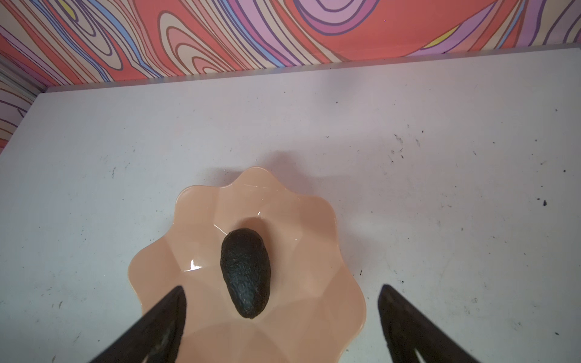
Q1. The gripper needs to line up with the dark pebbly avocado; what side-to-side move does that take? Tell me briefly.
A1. 3.7 cm left.

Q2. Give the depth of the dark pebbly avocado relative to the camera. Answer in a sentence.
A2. I'd estimate 23.1 cm.

